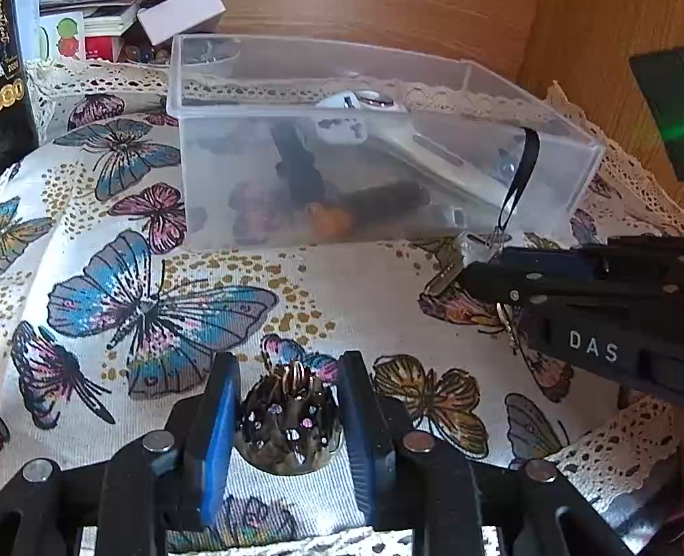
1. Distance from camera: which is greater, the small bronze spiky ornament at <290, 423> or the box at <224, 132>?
The box.
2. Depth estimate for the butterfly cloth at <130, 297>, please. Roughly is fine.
~155 millimeters.
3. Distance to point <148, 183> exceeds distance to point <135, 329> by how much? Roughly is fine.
~66 millimeters.
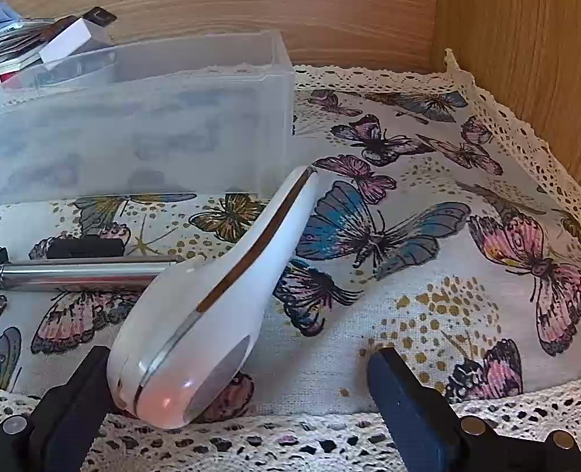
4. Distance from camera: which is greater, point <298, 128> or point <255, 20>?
Point <255, 20>.
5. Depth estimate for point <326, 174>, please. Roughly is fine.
~224 millimeters.
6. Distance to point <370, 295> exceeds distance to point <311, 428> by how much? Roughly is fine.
~37 millimeters.
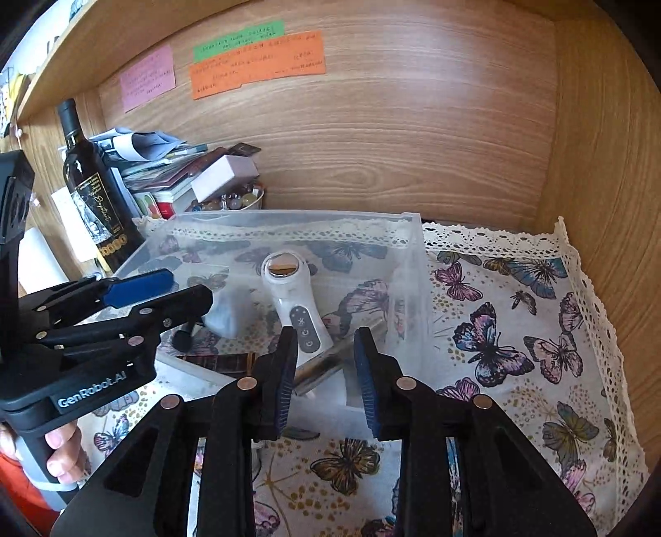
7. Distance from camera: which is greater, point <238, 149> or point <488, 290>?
Point <238, 149>.
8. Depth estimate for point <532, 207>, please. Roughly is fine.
~277 millimeters.
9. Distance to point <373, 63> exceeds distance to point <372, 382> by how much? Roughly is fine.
~144 millimeters.
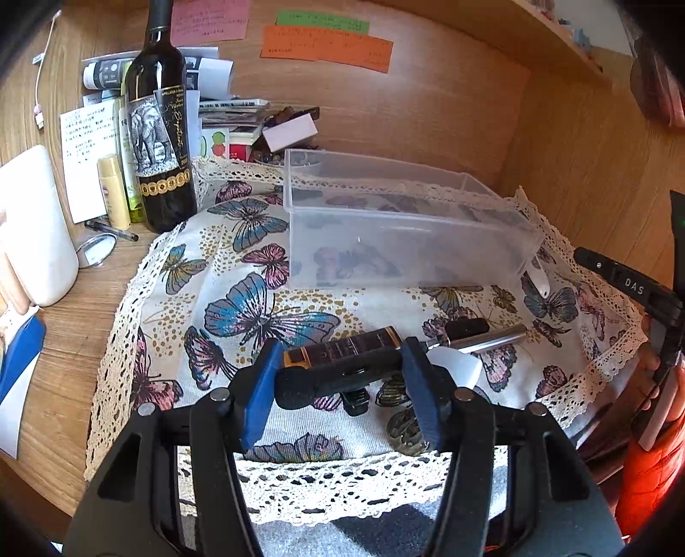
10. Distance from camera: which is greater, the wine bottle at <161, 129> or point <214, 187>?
Point <214, 187>.
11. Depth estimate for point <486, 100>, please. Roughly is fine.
~377 millimeters.
